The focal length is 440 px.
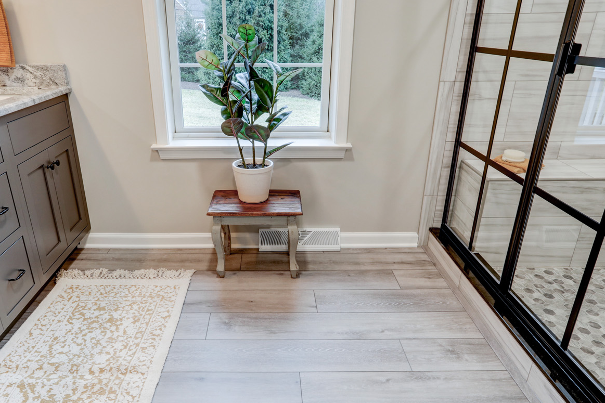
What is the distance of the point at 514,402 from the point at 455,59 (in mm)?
1653

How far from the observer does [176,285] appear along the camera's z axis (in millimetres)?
2229

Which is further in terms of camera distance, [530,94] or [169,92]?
[169,92]

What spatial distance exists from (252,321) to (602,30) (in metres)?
1.70

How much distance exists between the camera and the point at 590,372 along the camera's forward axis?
1.49m

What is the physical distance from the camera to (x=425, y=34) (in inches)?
91.9

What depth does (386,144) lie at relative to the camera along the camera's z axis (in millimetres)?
2524

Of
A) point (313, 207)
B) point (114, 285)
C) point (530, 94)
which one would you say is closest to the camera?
point (530, 94)

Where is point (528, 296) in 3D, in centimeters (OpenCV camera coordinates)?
(93, 39, 185)

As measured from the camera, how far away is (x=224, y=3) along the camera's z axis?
7.54 feet

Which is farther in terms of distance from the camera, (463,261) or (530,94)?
(463,261)

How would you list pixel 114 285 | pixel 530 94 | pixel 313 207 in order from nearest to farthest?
pixel 530 94
pixel 114 285
pixel 313 207

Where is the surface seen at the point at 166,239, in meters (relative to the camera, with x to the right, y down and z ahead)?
(-0.84, 0.23, 2.62)

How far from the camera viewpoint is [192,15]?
91.4 inches

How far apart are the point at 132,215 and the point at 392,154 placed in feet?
5.17

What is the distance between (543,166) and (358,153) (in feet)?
3.27

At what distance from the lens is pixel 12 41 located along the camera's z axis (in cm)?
217

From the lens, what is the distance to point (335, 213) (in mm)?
2653

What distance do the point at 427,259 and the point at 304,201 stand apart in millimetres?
805

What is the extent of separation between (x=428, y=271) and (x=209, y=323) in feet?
4.14

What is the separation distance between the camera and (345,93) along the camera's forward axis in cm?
238

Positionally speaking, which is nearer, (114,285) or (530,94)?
(530,94)

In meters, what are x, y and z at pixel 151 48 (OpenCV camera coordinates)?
(-0.78, -0.79, 2.22)
